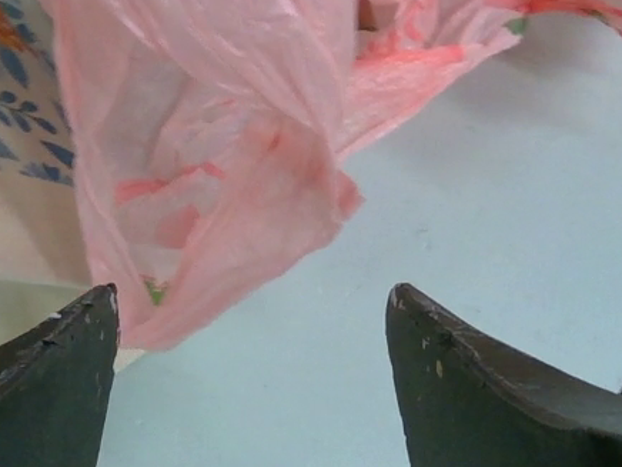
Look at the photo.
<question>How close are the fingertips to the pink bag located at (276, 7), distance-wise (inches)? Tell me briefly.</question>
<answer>About 2.7 in straight-line.</answer>
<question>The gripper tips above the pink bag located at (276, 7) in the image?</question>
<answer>No.</answer>
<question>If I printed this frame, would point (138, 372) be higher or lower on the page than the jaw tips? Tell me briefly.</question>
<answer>In the frame, point (138, 372) appears lower than the jaw tips.</answer>
